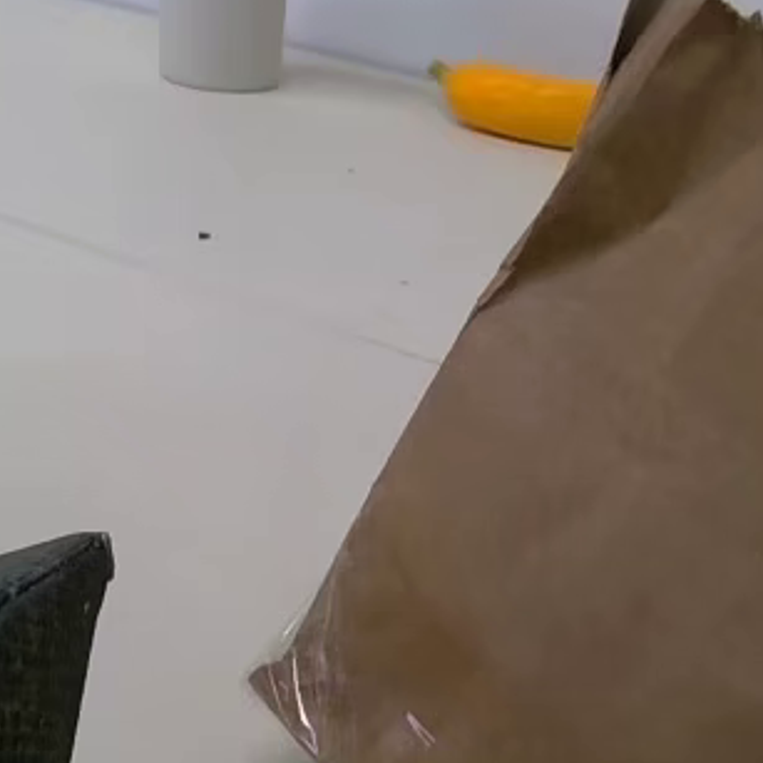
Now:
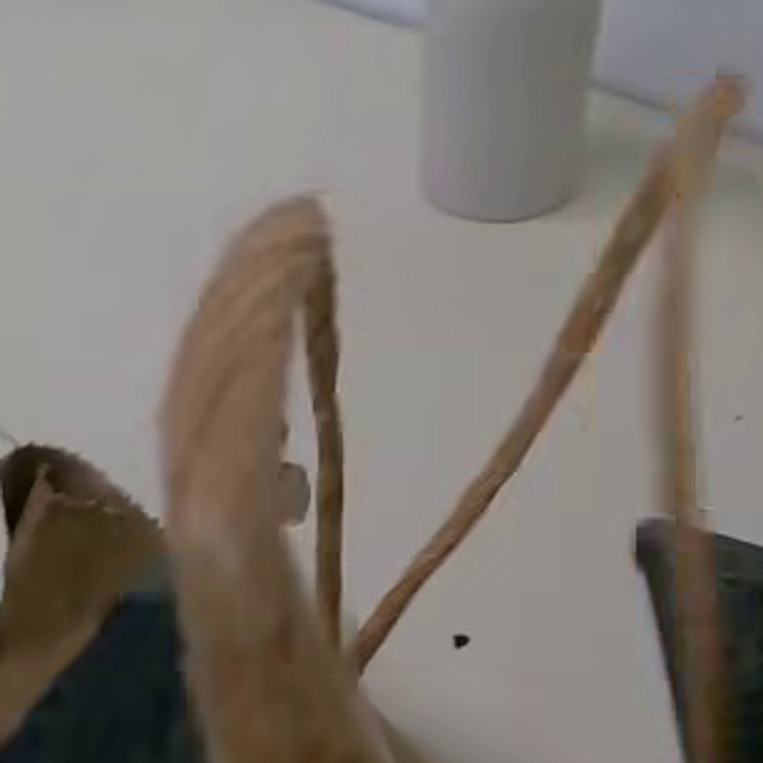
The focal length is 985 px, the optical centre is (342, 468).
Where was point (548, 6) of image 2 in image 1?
out of view
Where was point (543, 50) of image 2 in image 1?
out of view
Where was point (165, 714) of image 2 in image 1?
on the gripper
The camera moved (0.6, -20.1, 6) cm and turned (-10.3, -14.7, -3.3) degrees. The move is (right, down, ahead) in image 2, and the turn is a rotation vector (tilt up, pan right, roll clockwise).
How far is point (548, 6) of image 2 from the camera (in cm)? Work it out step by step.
Match in image 1: out of view, so can't triangulate
Estimated depth: about 42.2 cm
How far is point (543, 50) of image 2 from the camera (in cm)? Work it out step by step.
Match in image 1: out of view, so can't triangulate
Estimated depth: about 43.3 cm
